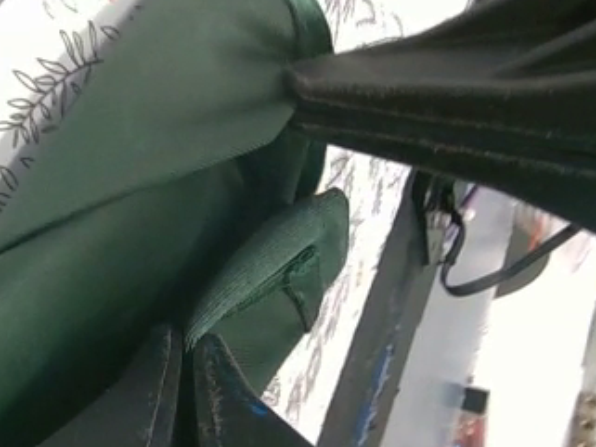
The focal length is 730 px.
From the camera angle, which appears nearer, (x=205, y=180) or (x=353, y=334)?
(x=205, y=180)

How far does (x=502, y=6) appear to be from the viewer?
0.488ft

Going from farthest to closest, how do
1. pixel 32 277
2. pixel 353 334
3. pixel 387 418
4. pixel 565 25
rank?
pixel 387 418
pixel 353 334
pixel 565 25
pixel 32 277

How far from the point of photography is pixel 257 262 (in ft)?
0.48

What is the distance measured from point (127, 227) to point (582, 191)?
7.5cm

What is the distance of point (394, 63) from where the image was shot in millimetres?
139

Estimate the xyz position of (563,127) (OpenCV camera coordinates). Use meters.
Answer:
(0.041, -0.015, 0.121)

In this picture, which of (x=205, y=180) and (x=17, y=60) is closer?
(x=17, y=60)

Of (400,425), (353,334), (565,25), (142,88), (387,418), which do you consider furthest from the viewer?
(400,425)

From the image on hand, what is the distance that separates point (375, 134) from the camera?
0.442 ft

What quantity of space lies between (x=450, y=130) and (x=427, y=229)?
12.24 inches

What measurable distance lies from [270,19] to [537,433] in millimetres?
2413

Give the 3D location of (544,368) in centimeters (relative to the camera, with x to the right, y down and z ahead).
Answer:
(78.0, 46.5, 243.3)

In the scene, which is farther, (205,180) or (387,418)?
(387,418)

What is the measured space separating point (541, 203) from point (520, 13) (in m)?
0.04

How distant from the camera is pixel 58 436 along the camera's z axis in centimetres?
8.4

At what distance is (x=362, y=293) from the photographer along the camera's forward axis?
34.2 cm

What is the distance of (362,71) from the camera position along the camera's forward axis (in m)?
0.14

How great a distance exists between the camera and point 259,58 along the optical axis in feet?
0.48

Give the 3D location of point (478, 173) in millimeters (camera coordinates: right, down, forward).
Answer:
(30, -8, 130)

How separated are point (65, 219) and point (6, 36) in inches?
1.18

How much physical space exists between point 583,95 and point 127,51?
7.4 cm

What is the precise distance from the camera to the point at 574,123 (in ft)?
0.39
